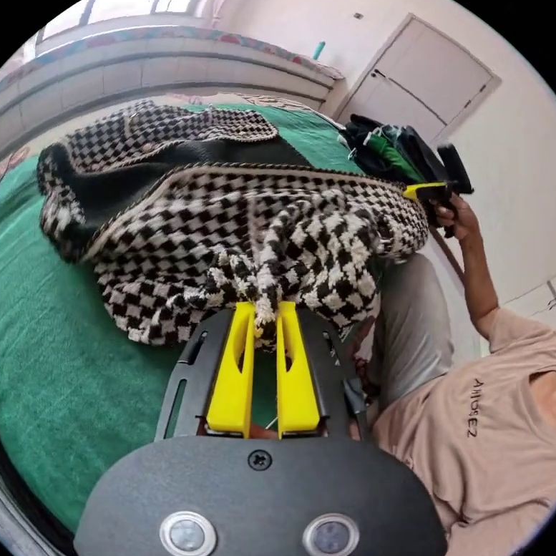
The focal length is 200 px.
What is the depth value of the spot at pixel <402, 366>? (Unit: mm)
approximately 404 mm
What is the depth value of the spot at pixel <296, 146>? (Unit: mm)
approximately 652 mm
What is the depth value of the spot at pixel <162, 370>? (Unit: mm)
approximately 203 mm
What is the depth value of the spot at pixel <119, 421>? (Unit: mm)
approximately 149 mm
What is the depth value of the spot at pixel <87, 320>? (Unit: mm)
approximately 187 mm
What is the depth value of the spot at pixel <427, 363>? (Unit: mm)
approximately 369 mm
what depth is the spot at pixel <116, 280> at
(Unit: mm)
approximately 207 mm
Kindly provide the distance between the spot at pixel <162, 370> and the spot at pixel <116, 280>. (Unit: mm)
approximately 129 mm
